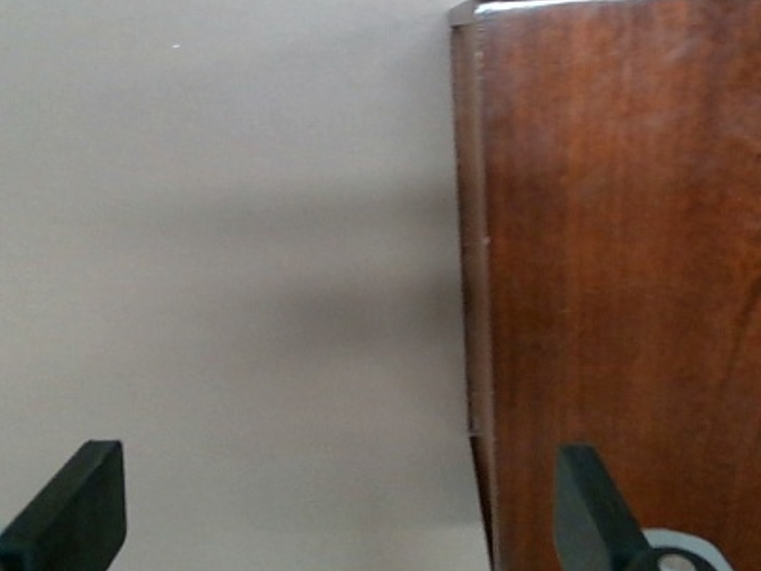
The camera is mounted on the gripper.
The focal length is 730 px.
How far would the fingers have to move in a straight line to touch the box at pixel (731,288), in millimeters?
259 mm.
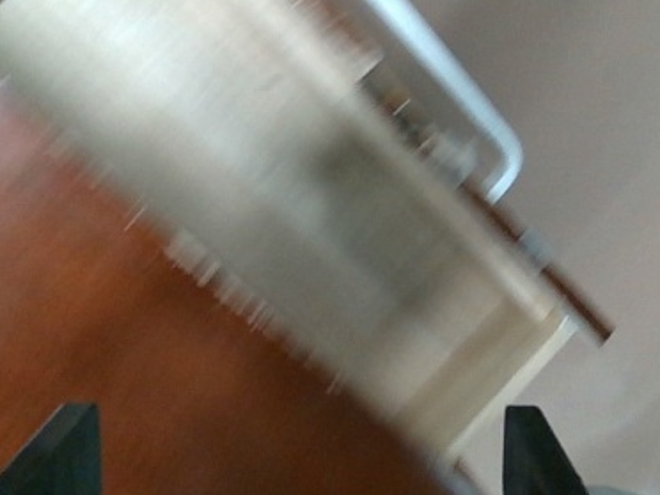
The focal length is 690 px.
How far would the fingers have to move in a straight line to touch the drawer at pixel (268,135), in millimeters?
204 mm.
